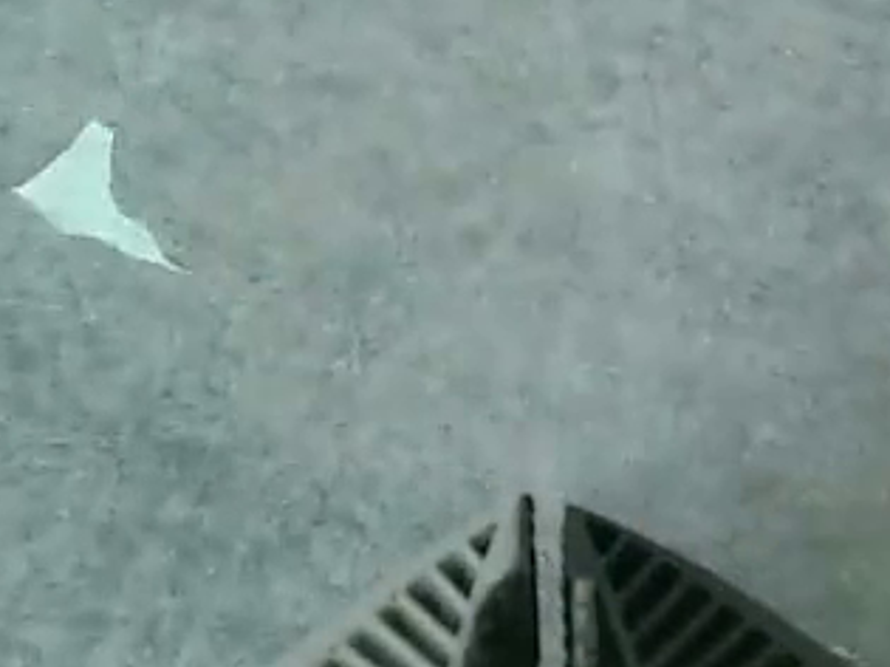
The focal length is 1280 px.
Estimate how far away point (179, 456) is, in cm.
17.6
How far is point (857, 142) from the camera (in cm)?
21.4
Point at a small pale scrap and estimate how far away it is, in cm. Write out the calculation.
Pixel: (69, 190)
Opposite edges: (57, 155), (156, 264)
Size in the image = √((156 − 57)² + (264 − 155)²) = 147 px
Real size ≈ 2.1 cm
Distance = focal length × real size / size in the image = 1280 × 2.1 / 147 = 18.3 cm
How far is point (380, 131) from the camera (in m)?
0.20
